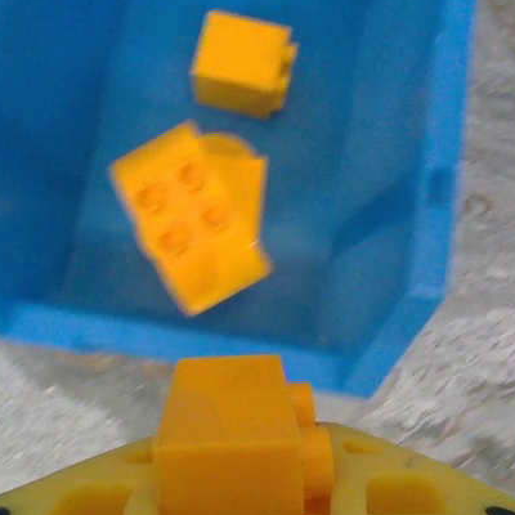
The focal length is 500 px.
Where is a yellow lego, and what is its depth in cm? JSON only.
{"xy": [243, 62], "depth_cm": 22.6}
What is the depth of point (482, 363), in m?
0.246
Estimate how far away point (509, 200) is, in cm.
25.7
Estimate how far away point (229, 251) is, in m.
0.166
